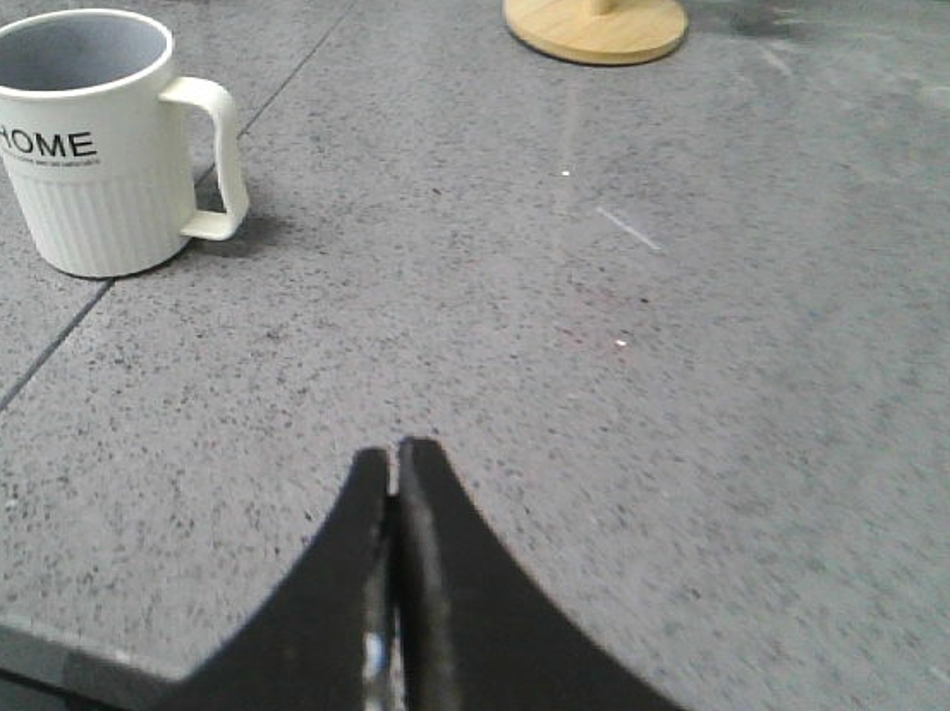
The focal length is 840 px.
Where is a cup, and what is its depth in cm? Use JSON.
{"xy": [81, 91], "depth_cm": 32.2}
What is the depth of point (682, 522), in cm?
29.6
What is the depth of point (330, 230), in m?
0.42
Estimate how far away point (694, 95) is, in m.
0.54
